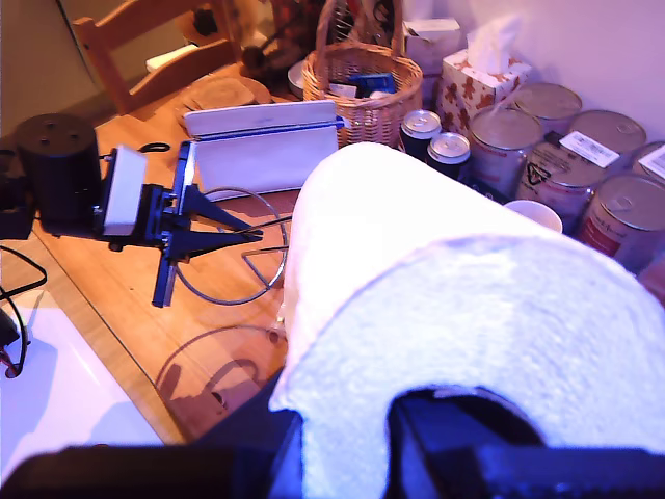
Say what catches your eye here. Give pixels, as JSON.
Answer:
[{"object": "paper towel roll", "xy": [448, 300]}]

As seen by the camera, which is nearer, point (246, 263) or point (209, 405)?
point (209, 405)

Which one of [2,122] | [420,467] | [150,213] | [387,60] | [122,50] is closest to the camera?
[420,467]

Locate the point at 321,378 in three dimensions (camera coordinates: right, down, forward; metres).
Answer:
(-0.004, 0.026, 0.097)

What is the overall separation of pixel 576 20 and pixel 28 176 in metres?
0.731

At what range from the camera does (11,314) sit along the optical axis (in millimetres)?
636

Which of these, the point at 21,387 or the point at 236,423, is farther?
the point at 21,387

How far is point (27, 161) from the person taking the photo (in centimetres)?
38.7

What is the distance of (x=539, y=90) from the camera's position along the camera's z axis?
73.0cm

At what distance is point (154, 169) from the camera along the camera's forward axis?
0.831 meters

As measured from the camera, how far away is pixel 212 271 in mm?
675

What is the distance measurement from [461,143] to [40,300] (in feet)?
2.053

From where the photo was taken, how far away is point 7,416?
0.546 m

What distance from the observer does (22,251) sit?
0.709 metres

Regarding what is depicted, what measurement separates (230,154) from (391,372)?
67.3cm

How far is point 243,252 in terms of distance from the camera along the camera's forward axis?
0.698m

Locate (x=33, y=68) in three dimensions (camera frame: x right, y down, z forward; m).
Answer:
(-1.099, -0.661, 1.690)

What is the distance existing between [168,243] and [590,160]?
541mm
